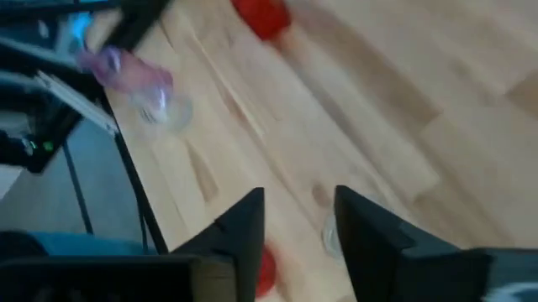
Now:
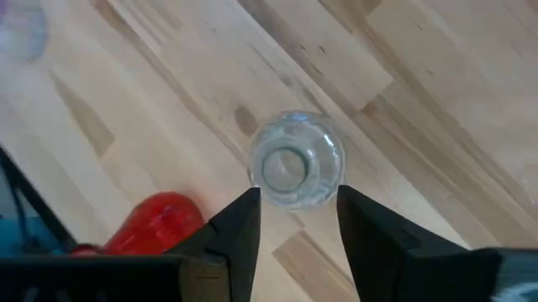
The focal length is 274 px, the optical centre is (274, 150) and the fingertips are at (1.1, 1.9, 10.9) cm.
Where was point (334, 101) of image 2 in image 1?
[392, 189]
